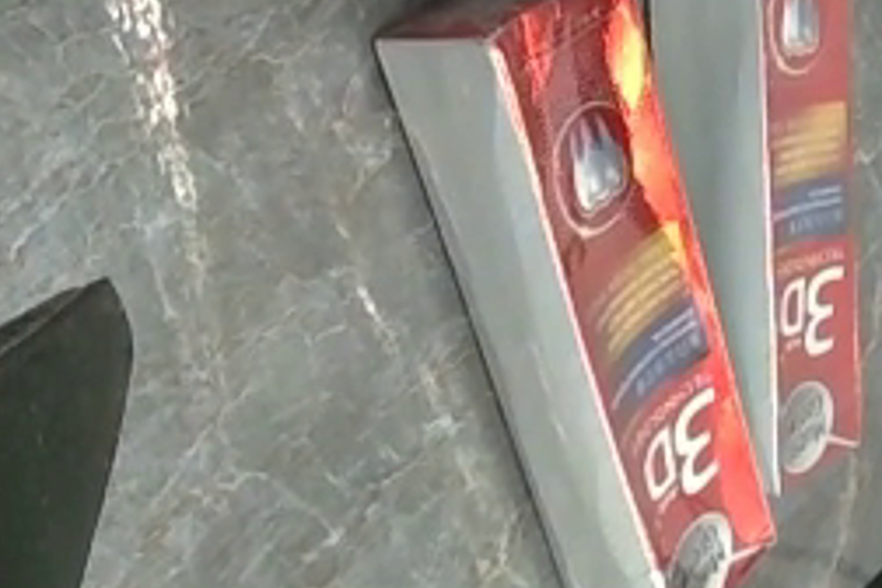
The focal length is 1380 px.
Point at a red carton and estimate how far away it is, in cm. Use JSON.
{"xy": [523, 85], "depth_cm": 33.1}
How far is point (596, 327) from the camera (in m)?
0.357
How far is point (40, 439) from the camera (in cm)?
12.3
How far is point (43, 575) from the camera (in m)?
0.123
